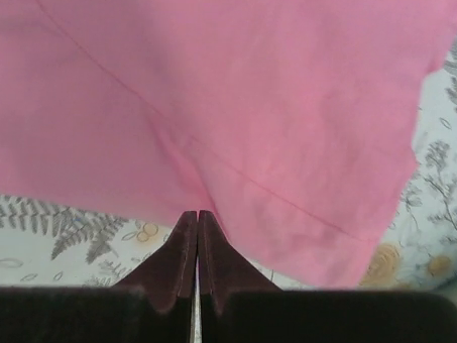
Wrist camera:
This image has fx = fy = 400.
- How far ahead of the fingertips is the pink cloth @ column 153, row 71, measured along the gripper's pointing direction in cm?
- approximately 7.3 cm
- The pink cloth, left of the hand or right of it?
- left
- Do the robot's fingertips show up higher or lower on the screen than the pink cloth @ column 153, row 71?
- lower
